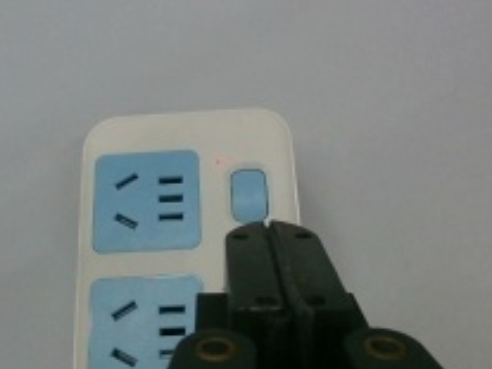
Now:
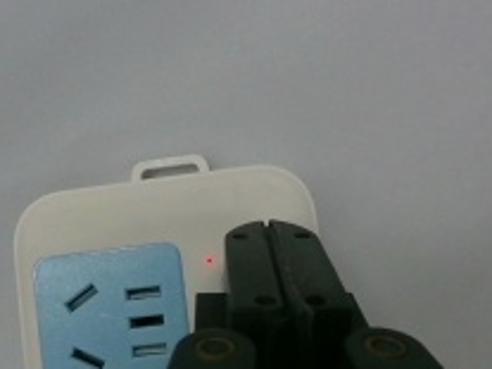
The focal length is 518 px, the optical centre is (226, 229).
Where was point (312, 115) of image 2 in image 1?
[296, 106]
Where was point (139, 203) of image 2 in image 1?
[173, 126]
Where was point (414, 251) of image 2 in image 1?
[367, 199]
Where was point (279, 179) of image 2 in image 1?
[270, 118]
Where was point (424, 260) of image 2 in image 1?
[374, 206]
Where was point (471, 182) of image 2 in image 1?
[409, 156]
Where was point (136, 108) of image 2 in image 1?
[172, 94]
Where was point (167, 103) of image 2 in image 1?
[195, 92]
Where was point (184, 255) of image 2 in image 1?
[201, 159]
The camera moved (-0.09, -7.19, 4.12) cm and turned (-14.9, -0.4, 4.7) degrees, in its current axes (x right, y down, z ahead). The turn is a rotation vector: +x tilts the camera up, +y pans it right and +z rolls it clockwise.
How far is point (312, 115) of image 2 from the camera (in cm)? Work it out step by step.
In image 1: (296, 106)
Lens distortion: small
Corrected for the turn = (296, 106) rotated by (14.9, 0.4, -4.7) degrees = (290, -56)
Shift in y = -56 - 115 = -171 px
Pixels from centre = -56 - 229 = -285 px
Depth = (focal length * move down - pixels from centre * move ahead) / shift = (518 * (-7.19) - (-285) * 4.12) / (-171) = (-3724.42 - (-1174.2)) / (-171) = -2550.22 / (-171) = 14.9 cm
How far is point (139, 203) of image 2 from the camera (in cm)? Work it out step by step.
In image 1: (173, 126)
Lens distortion: small
Corrected for the turn = (173, 126) rotated by (14.9, 0.4, -4.7) degrees = (157, -20)
Shift in y = -20 - 203 = -223 px
Pixels from centre = -20 - 229 = -249 px
Depth = (focal length * move down - pixels from centre * move ahead) / shift = (518 * (-7.19) - (-249) * 4.12) / (-223) = (-3724.42 - (-1025.88)) / (-223) = -2698.54 / (-223) = 12.1 cm
